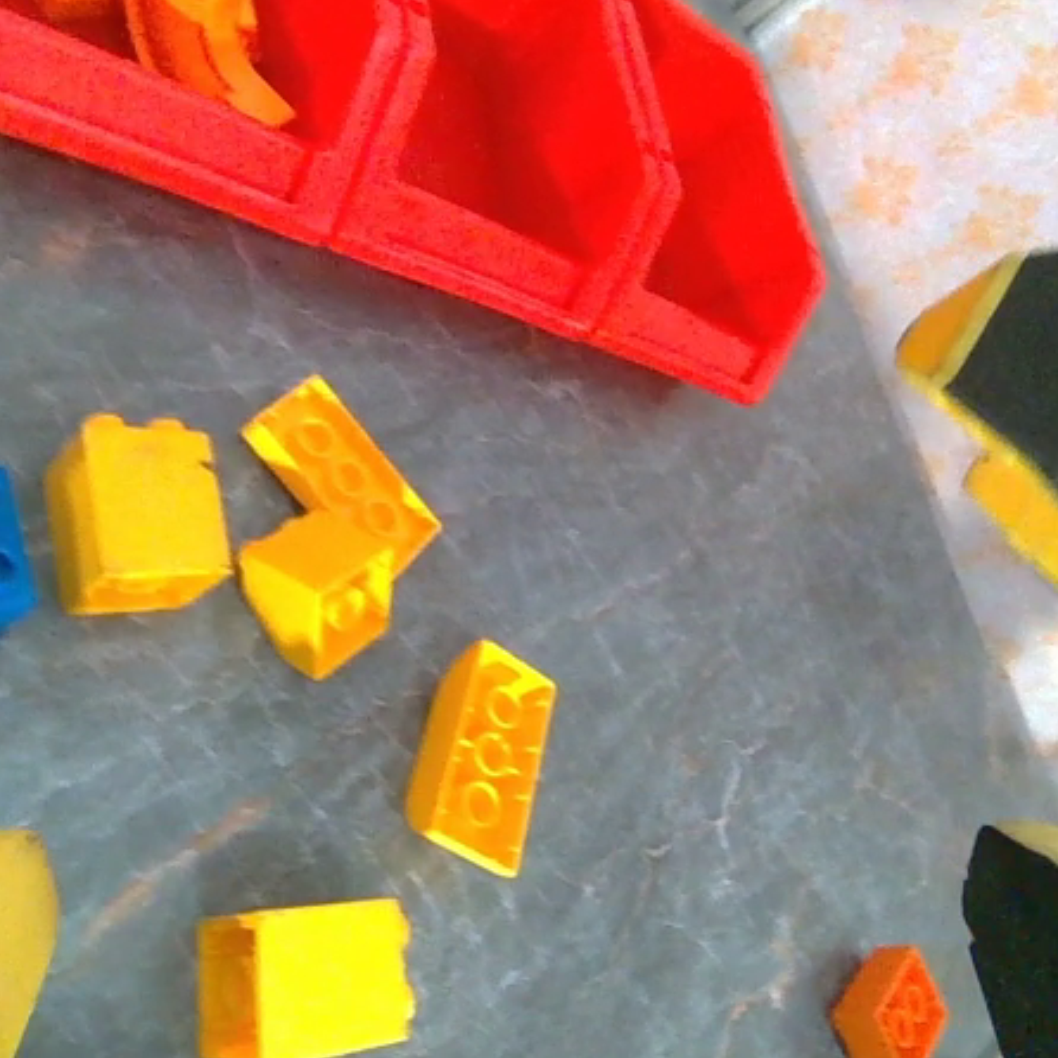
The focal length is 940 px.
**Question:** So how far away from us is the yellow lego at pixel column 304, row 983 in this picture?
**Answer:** The distance between the lens and the yellow lego at pixel column 304, row 983 is 20.8 cm.

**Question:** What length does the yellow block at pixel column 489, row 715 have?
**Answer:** The true length of the yellow block at pixel column 489, row 715, not its pixel size, is 6.4 cm.

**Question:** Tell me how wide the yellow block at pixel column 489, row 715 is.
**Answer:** The yellow block at pixel column 489, row 715 measures 3.7 cm across.

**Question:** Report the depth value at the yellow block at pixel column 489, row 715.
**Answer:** Measured from the camera, the yellow block at pixel column 489, row 715 is 28.4 cm away.

